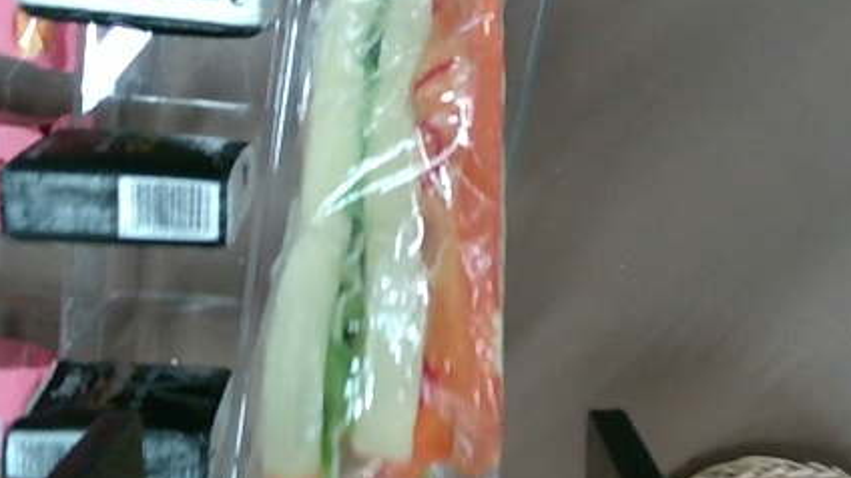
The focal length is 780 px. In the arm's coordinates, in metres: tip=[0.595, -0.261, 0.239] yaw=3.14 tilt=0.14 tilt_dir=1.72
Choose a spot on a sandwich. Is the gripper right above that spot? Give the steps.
Sandwich: pixel (382, 294)
Where the gripper would land: (375, 360)
Gap right in the picture ~ 0.002 m
Gap up in the picture ~ 0.014 m
Picture right, in the arm's axes = (cos(yaw), sin(yaw)) = (cos(3.14), sin(3.14)) = (-1.000, 0.002)
Picture up, in the arm's axes = (-sin(yaw), cos(yaw)) = (-0.002, -1.000)
Move = gap right * picture right + gap up * picture up = 0.002 * (-1.000, 0.002) + 0.014 * (-0.002, -1.000) = (-0.002, -0.014) m
Goal = tip + move = (0.595, -0.261) + (-0.002, -0.014) = (0.593, -0.275) m
Length of the move = sqrt((-0.002)**2 + (-0.014)**2) = 0.014 m
Lined up (within 0.02 m)? 0.014 < 0.02, so yes
